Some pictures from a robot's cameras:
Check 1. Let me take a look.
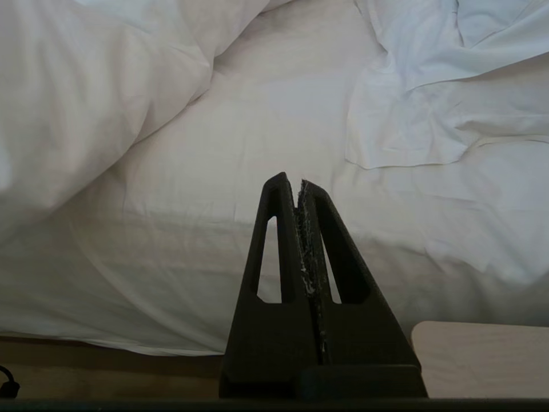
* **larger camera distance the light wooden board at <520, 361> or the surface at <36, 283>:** the surface at <36, 283>
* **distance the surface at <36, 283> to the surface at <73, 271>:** 5.4 centimeters
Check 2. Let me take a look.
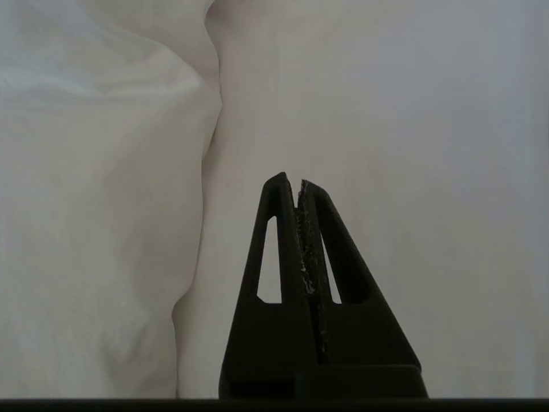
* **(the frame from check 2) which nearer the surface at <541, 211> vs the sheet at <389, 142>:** the surface at <541, 211>
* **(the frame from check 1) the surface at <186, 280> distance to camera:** 38.4 centimeters
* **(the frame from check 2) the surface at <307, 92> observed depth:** 23.4 centimeters
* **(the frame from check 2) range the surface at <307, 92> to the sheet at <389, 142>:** 6.3 centimeters
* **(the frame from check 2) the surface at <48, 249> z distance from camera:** 19.0 centimeters
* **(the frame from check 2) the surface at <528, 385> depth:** 17.6 centimeters
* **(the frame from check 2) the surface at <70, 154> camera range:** 19.9 centimeters
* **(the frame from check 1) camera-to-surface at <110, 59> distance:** 36.9 centimeters
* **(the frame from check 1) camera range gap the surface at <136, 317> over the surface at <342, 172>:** 5.9 centimeters
